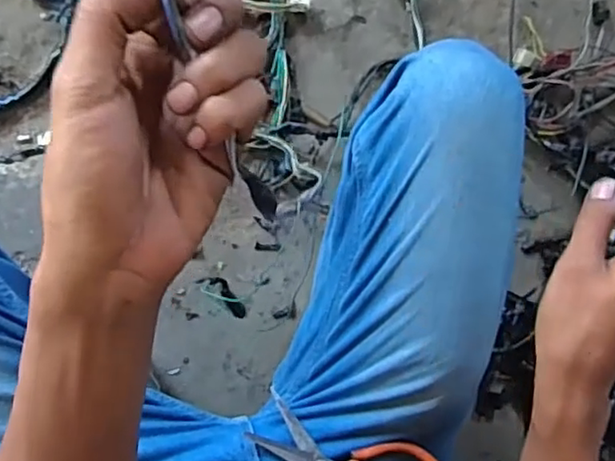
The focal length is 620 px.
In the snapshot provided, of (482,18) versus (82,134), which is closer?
(82,134)

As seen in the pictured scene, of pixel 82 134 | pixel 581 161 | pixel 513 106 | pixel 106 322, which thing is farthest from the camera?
pixel 581 161

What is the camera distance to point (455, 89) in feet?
1.450

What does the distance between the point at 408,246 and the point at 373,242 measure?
0.030 metres

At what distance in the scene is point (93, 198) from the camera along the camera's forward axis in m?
0.256

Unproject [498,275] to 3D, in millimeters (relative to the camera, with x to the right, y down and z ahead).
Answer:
(147, 36, 472)

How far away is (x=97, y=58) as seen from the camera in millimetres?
254

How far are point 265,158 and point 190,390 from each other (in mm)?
305

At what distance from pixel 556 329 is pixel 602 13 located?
1.987 feet

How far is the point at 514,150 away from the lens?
0.460 meters

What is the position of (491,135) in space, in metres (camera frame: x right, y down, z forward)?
(0.129, -0.065, 0.444)

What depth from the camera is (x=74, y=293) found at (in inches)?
10.76

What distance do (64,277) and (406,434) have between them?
1.124 feet

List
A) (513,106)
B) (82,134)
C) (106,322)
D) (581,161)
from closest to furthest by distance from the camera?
1. (82,134)
2. (106,322)
3. (513,106)
4. (581,161)

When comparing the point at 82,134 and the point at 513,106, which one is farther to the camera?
the point at 513,106

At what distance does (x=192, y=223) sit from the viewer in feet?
0.943

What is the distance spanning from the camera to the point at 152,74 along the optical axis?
29.3cm

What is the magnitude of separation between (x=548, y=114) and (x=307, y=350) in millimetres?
484

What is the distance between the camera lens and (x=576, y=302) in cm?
36.8

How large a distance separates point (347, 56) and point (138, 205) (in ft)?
1.950

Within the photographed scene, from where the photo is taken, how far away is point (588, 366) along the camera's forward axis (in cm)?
36.5

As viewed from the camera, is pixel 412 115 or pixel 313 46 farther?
pixel 313 46

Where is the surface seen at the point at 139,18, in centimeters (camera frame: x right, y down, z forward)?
(-6.7, -8.4, 26.2)
